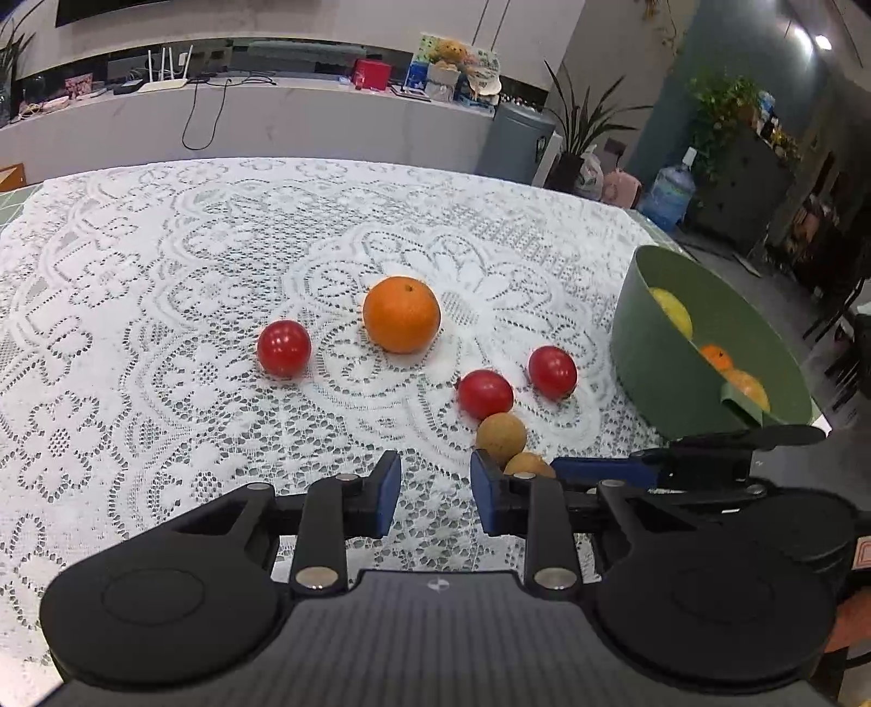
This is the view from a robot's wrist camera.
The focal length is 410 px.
Tell me how far into the scene the red fruit @ <282, 345> sits, measured from the camera. Give it in cm.
Answer: 20.2
Tell me how far into the scene the green bowl sits, measured from the camera. Give it in cm.
Answer: 22.7
Tell me how far into the scene the yellow-green fruit @ <673, 300> sits, measured from the camera. Give it in cm.
Answer: 28.6
Tell me how far into the scene the orange @ <400, 310> sits, measured from the camera. Give it in cm.
Answer: 23.0
Find the true width of the orange @ <400, 310>. Give it in cm.
Answer: 4.6
